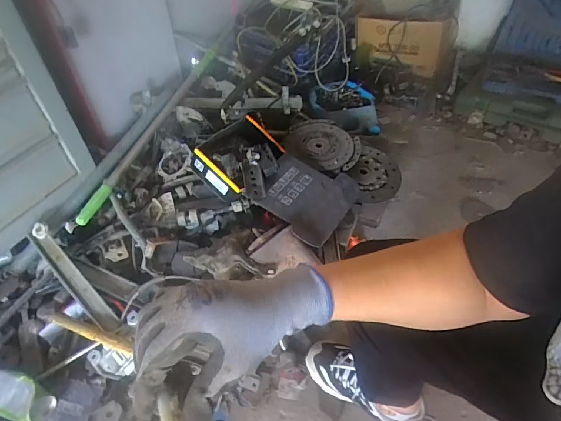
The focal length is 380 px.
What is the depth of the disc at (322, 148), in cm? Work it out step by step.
Endpoints: (290, 127), (348, 160)
Real size ≈ 20.3 cm
Size in the image = √((348 - 290)² + (160 - 127)²) = 67 px
Depth = focal length × real size / size in the image = 380 × 20.3 / 67 = 115.1 cm
